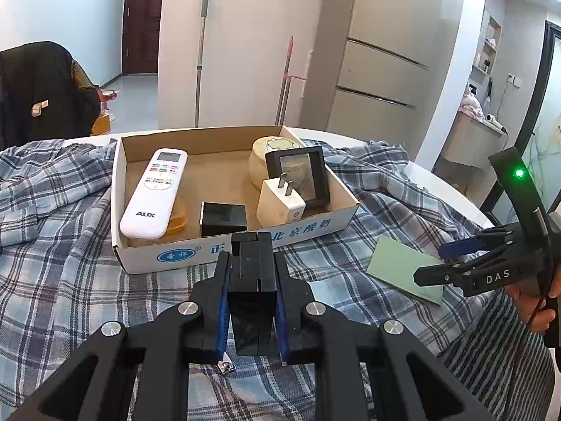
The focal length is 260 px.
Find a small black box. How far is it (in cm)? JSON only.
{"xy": [220, 219], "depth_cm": 22.1}
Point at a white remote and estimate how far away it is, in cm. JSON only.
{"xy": [146, 217], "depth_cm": 19.7}
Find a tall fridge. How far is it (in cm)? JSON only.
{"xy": [367, 80], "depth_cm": 106.1}
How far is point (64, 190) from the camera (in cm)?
25.3
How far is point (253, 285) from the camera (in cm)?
8.8
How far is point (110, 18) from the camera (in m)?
2.547
